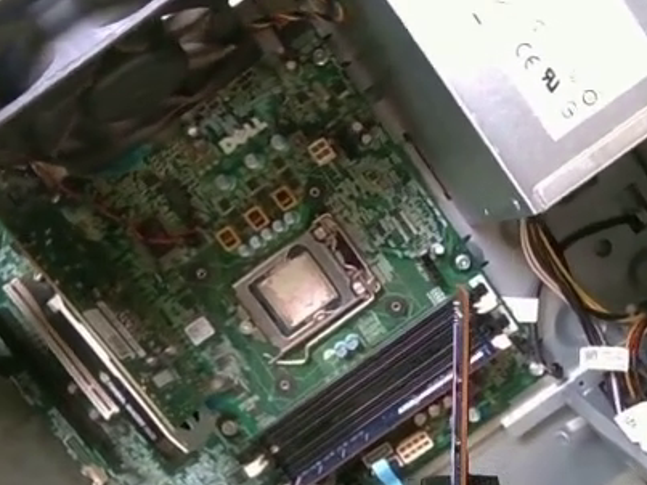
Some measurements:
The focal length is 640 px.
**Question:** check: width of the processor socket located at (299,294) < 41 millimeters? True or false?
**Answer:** false

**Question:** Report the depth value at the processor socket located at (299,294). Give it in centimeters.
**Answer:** roughly 34.0 centimeters

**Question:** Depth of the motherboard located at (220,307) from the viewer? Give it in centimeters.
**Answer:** roughly 34.4 centimeters

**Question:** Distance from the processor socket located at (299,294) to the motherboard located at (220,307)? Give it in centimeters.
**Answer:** roughly 4.4 centimeters

